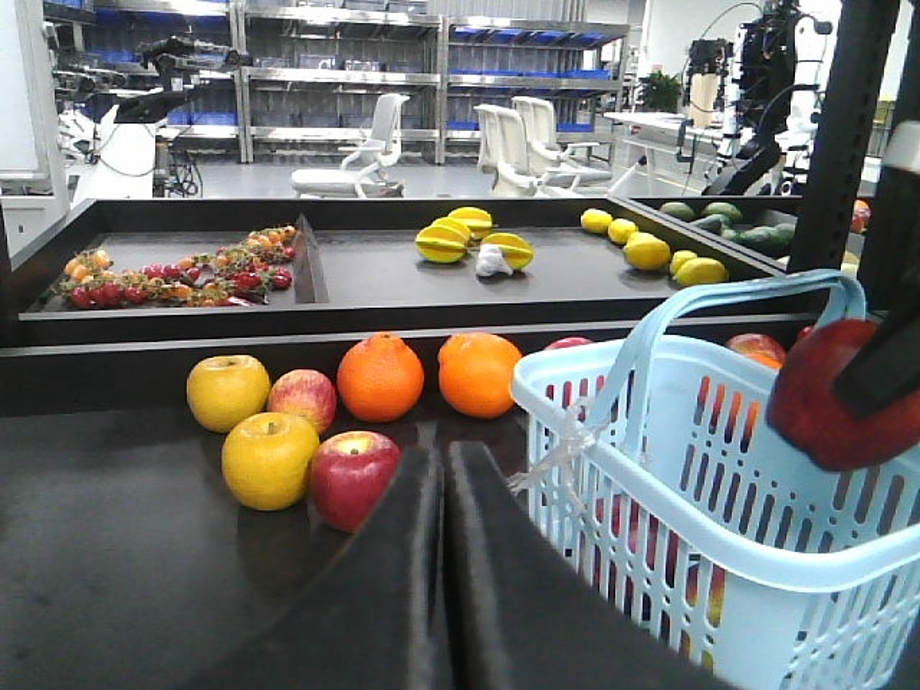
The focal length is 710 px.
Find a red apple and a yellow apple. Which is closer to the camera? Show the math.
Red apple: pixel (352, 470), depth ≈ 56.2 cm
Yellow apple: pixel (227, 387), depth ≈ 70.6 cm
Compare the depths: 56.2 < 70.6
Closer: red apple
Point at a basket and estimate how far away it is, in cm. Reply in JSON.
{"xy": [771, 567], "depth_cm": 34.2}
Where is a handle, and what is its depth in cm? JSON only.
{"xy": [848, 298], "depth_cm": 46.7}
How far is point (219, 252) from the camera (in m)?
1.280
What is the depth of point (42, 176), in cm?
130.7
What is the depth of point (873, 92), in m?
0.884
